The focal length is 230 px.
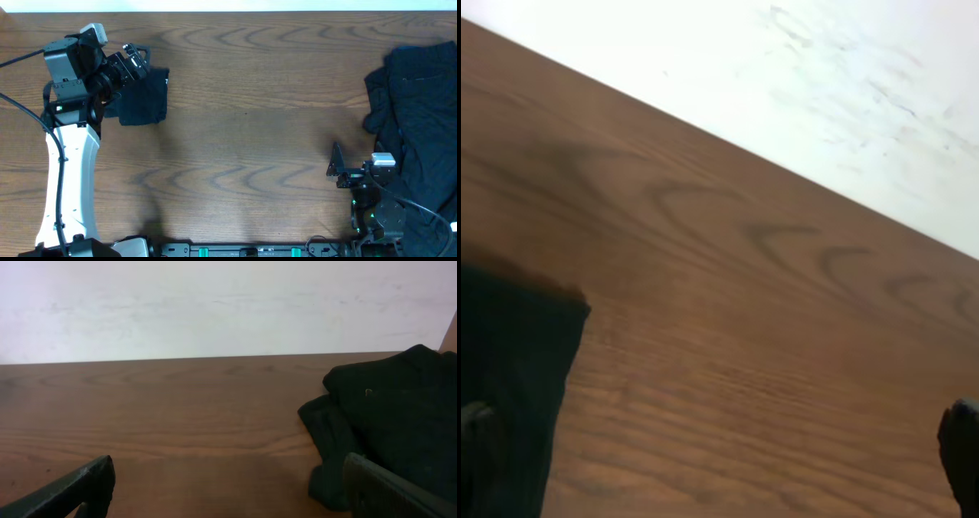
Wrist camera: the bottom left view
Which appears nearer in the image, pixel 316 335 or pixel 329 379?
pixel 329 379

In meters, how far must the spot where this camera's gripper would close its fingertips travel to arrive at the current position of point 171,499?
0.207

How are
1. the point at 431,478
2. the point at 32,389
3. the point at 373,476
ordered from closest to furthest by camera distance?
the point at 373,476 < the point at 431,478 < the point at 32,389

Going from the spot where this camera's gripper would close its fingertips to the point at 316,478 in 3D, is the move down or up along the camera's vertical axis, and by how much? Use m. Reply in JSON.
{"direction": "down", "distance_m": 0.066}

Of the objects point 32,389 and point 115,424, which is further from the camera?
point 32,389

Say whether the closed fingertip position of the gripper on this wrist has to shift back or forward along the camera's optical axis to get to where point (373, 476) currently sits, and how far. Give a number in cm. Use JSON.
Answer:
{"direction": "back", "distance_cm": 2.0}

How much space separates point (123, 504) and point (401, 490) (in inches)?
11.11

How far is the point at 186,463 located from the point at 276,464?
11.9 cm

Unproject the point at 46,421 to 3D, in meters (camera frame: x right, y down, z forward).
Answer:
(-0.319, 0.058, 0.405)

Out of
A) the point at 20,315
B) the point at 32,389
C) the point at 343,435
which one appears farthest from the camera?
the point at 20,315

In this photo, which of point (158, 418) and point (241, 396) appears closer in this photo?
point (158, 418)

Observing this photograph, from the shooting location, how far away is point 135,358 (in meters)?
0.622

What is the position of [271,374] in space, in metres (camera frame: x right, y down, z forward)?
(0.102, -0.032, 0.520)

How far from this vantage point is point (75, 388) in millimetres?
505

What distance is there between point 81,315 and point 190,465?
0.492m

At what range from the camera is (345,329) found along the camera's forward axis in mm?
571

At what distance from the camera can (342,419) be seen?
1.021ft

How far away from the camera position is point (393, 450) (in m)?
0.253

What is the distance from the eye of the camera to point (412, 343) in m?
0.585

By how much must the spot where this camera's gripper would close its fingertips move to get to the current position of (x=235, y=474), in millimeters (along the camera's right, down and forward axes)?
(11, 75, 200)

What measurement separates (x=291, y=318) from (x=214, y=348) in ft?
0.675

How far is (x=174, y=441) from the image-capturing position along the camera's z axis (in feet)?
1.151

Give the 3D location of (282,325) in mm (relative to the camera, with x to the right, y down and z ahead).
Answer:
(138, -155, 570)

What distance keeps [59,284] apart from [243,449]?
56.4 cm

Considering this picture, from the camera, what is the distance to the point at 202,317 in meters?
0.564

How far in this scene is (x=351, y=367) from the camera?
396 mm

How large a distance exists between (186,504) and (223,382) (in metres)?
0.279
